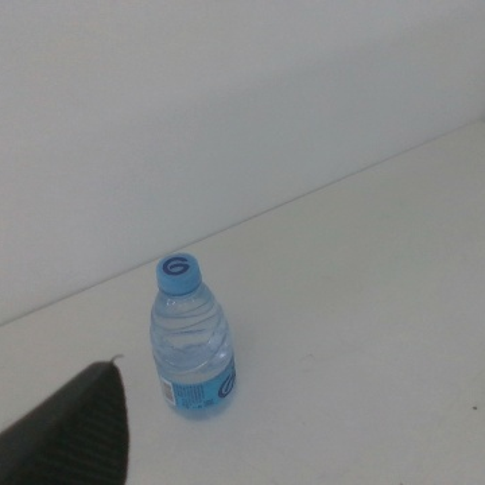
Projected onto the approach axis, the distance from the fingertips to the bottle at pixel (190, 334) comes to 31 cm.
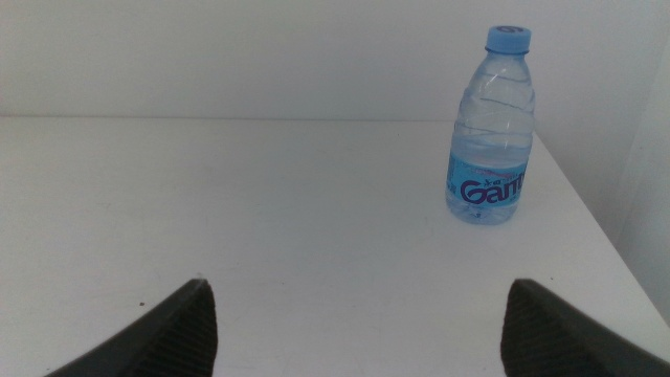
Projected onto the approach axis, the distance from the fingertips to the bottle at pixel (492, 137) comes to 28 cm.
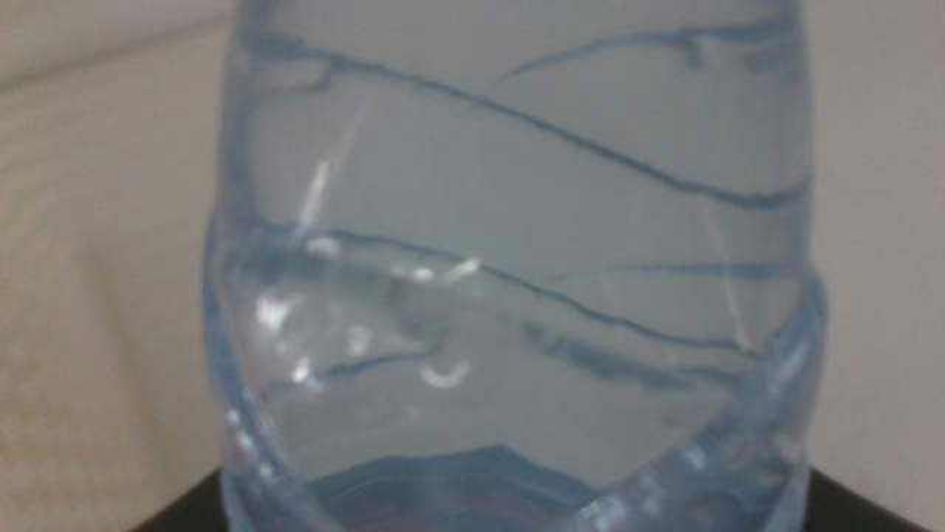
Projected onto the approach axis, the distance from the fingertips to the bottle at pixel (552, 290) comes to 15 cm.
